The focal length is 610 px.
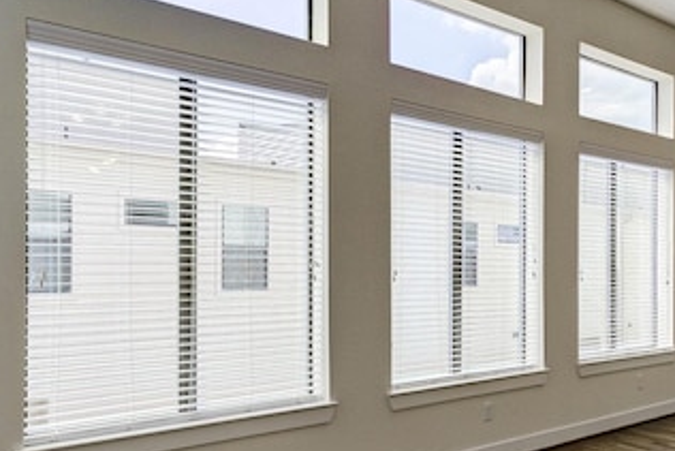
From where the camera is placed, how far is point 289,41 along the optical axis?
333cm

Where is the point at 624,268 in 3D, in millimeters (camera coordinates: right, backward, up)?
(2497, -5297, -390)

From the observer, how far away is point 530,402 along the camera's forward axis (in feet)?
14.2

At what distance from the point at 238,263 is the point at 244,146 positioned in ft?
1.96

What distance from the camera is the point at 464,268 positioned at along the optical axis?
4.11m

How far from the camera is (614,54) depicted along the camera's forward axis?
5270mm

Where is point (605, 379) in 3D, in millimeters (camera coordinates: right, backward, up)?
(2204, -4894, -1274)

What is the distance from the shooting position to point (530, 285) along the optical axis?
4469mm

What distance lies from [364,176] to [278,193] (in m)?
0.55

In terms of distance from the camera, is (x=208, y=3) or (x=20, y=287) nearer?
(x=20, y=287)

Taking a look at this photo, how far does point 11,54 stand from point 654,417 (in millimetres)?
5498

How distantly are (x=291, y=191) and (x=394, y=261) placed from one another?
0.80 m

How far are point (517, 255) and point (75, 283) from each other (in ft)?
9.98

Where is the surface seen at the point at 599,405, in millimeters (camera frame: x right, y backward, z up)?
(2127, -4809, -1465)

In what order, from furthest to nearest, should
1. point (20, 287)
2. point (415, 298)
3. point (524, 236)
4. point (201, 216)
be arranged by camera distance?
point (524, 236)
point (415, 298)
point (201, 216)
point (20, 287)

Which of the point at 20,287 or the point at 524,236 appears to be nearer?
the point at 20,287

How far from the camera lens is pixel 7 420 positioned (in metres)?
2.36

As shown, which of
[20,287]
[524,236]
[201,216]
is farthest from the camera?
[524,236]

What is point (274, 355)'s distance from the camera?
10.4 ft

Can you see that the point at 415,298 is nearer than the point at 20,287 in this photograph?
No

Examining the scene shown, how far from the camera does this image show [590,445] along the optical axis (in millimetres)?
4486

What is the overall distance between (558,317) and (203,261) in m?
2.84

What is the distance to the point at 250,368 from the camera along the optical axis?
10.1ft
